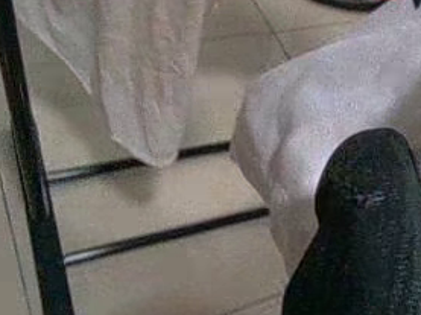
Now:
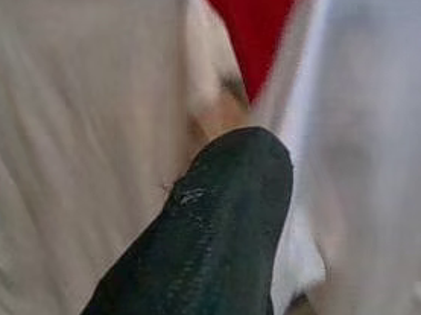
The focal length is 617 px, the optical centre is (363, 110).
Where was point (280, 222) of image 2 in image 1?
on the gripper
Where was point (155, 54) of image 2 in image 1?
out of view
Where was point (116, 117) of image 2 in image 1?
out of view
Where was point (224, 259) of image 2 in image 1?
on the gripper
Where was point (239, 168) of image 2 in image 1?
on the gripper
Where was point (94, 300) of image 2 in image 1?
on the gripper
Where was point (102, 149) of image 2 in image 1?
out of view
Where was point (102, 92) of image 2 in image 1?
out of view
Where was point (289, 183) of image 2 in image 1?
on the gripper
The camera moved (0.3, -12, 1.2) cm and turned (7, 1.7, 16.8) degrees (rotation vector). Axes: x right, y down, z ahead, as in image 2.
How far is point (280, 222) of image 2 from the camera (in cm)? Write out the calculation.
Match in image 1: it moves with the camera, so can't triangulate
Depth ~ 7.8 cm
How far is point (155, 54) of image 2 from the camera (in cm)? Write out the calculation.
Match in image 1: out of view, so can't triangulate
Depth ~ 43.8 cm
